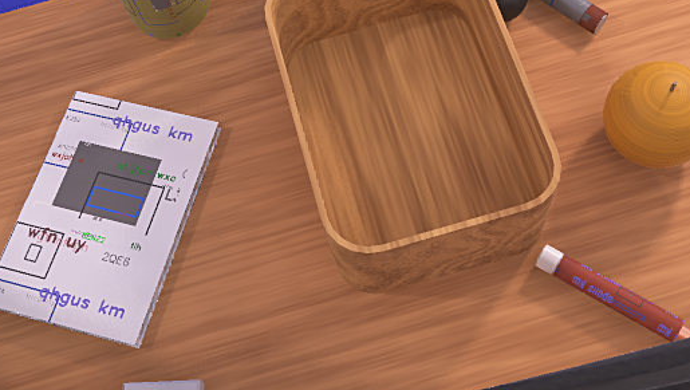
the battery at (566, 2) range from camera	66 centimeters
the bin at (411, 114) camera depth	65 centimeters
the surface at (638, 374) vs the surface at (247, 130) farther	the surface at (247, 130)
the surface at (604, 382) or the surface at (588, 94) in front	the surface at (604, 382)
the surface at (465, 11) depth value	66 centimeters
